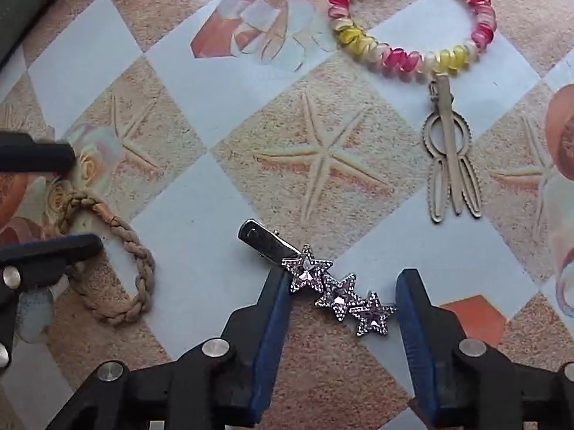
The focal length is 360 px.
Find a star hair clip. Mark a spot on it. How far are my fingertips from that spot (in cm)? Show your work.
Where the fingertips would meet: at (344, 290), depth ≈ 12.9 cm
Star hair clip: at (307, 270), depth ≈ 12.5 cm
Forward = object depth - fingertip depth = 12.5 - 12.9 = -0.4 cm
Right of the fingertips ≈ -1.3 cm
Down from the fingertips ≈ -0.8 cm
Straight-line distance = sqrt(forward^2 + right^2 + down^2) = sqrt((-0.4)^2 + (-1.3)^2 + (-0.8)^2) = 1.6 cm
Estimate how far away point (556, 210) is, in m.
0.131
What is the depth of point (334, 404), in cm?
12.0
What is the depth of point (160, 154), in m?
0.135
